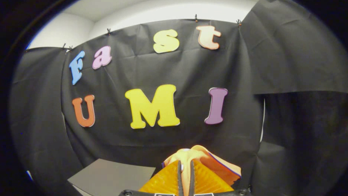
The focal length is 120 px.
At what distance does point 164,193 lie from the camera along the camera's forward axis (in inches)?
2.37

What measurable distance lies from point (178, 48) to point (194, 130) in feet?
2.259

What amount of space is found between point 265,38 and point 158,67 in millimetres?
738

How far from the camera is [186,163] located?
11.8 cm

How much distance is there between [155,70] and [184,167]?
2.583ft

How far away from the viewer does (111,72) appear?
0.850 meters

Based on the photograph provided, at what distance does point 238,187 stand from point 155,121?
3.325ft

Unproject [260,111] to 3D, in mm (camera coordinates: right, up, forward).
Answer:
(586, -88, 661)

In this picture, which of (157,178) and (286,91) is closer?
(157,178)

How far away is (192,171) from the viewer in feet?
0.321

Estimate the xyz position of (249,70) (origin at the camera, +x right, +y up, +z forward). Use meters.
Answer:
(0.515, 0.246, 0.700)

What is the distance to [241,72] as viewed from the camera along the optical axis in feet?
2.417

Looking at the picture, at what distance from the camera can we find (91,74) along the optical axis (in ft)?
2.850

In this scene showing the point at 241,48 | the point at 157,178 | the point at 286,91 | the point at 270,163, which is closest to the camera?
the point at 157,178

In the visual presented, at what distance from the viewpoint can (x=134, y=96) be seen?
0.822m

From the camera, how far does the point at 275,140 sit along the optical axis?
51.1 centimetres

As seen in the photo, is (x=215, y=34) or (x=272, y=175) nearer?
(x=272, y=175)
